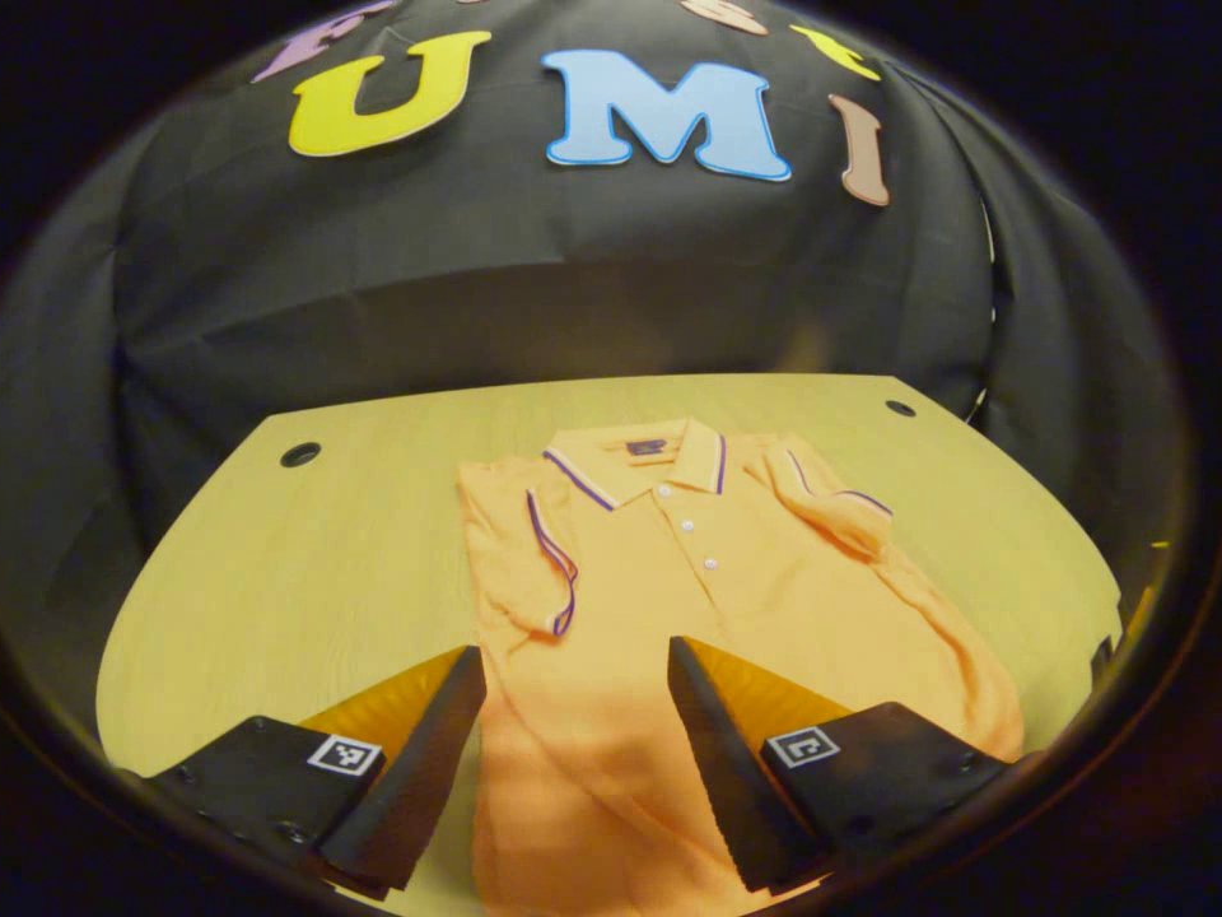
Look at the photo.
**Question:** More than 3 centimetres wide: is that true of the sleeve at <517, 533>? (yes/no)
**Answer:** Yes

